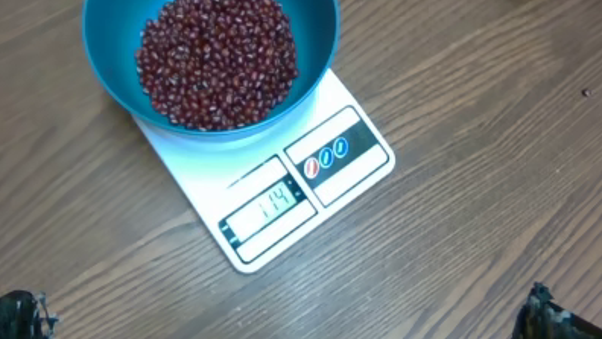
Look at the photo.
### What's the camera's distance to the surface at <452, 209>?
40.5 centimeters

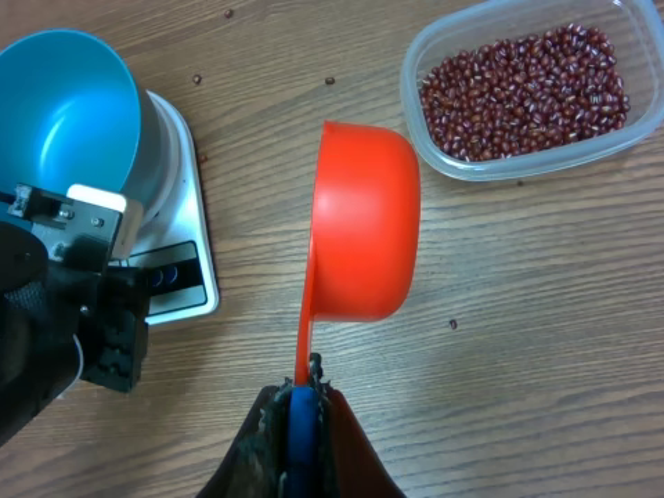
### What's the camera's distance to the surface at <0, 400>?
20.8 centimeters

